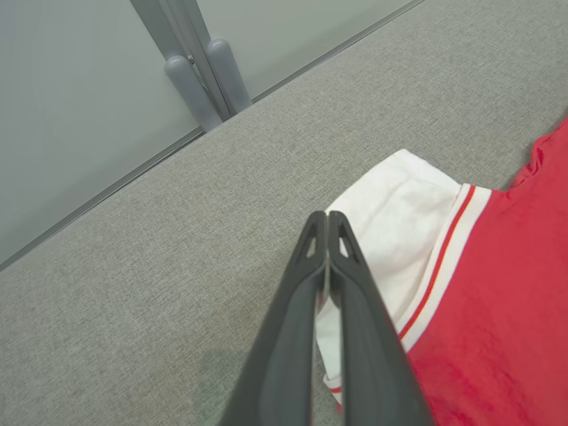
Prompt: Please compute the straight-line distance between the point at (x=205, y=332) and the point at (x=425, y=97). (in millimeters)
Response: Roughly 251 mm.

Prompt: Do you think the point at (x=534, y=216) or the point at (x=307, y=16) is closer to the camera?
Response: The point at (x=534, y=216).

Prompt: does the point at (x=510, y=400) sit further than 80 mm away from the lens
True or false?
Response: True.

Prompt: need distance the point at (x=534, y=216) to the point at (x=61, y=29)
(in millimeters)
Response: Roughly 521 mm.

